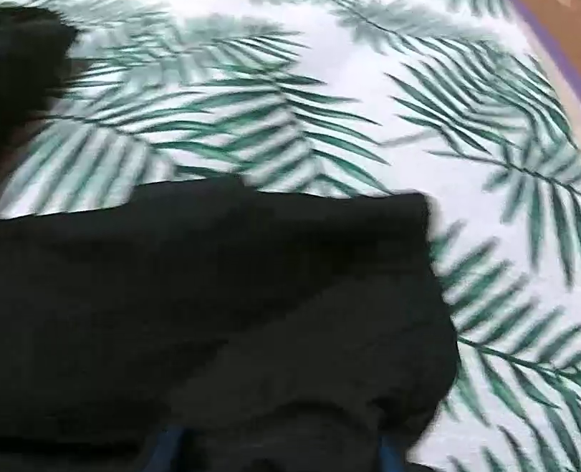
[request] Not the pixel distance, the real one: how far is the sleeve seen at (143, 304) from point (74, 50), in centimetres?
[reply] 17.8 cm
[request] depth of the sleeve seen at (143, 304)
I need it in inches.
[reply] 4.6 in
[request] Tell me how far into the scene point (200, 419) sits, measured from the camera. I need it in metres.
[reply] 0.106 m
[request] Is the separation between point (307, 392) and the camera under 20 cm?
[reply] yep
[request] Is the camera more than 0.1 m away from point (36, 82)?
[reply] yep
